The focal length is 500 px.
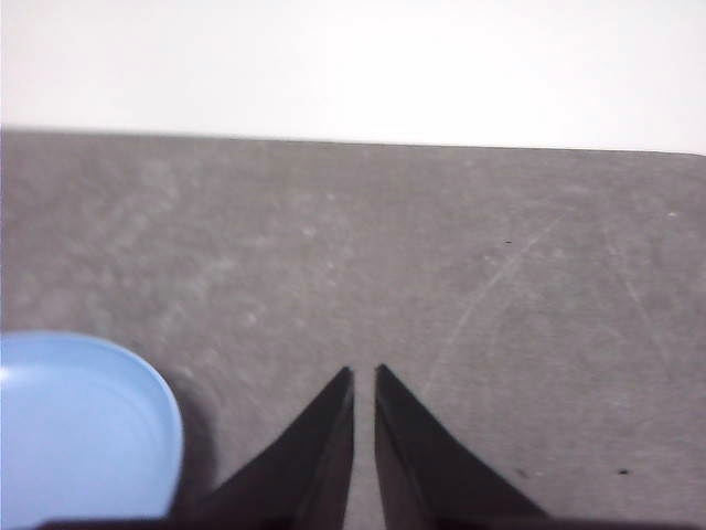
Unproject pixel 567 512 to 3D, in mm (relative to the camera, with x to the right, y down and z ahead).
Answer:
(97, 117, 235)

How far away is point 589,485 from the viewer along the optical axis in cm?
24.8

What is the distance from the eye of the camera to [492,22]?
62.2 cm

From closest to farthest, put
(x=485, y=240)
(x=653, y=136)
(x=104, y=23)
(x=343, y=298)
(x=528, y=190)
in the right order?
(x=343, y=298) < (x=485, y=240) < (x=528, y=190) < (x=104, y=23) < (x=653, y=136)

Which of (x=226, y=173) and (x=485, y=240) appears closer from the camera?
(x=485, y=240)

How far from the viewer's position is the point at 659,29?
2.048ft

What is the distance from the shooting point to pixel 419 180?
0.593 m

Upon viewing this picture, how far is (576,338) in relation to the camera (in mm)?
347

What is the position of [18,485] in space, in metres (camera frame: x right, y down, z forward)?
(-0.162, 0.105, 0.233)

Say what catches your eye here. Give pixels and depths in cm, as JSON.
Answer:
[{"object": "blue plate", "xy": [77, 424], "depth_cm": 26.3}]

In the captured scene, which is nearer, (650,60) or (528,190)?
(528,190)

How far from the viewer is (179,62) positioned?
0.649 m

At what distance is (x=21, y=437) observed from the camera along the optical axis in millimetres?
257

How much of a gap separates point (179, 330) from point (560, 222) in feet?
1.241

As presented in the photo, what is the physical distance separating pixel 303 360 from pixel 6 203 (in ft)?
1.244

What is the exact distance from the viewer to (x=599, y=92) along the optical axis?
666mm

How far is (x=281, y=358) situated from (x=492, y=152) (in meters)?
0.488
